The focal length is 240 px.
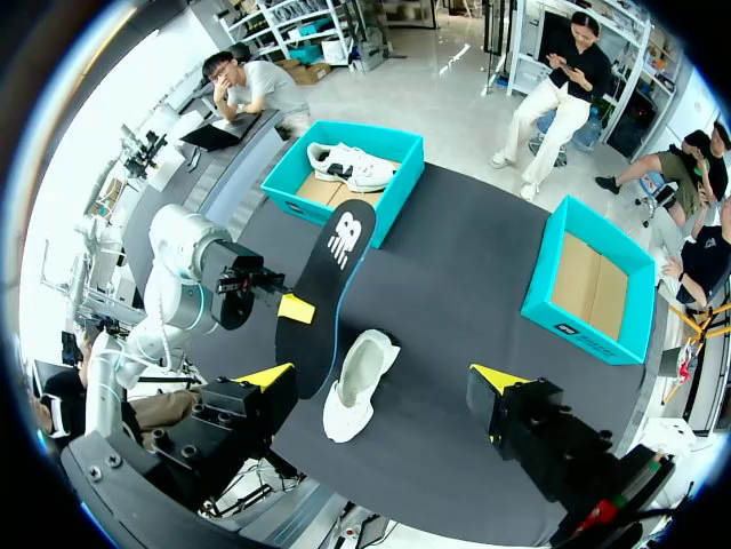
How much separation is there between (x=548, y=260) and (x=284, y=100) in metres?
1.602

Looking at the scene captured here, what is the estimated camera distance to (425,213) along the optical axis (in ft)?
2.066

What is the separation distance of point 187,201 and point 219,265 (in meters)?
1.122

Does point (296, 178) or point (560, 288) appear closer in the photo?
point (560, 288)

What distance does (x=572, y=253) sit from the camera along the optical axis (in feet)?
1.698

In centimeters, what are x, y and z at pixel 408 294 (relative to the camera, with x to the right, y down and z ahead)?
(6.0, 3.2, 57.8)

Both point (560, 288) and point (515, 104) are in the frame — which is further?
point (515, 104)

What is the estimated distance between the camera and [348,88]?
84.27 inches

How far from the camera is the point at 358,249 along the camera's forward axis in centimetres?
25.6

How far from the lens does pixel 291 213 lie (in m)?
0.694

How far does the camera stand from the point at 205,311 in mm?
334

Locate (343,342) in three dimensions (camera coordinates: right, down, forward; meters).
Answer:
(-0.099, 0.150, 0.573)

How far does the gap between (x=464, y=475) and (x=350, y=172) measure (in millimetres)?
869

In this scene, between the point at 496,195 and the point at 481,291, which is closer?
the point at 481,291

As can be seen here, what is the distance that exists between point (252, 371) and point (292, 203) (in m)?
0.492

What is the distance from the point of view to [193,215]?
0.942 feet

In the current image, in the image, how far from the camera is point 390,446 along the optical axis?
48.2cm

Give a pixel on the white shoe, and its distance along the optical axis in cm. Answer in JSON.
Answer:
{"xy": [360, 378], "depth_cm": 46.4}
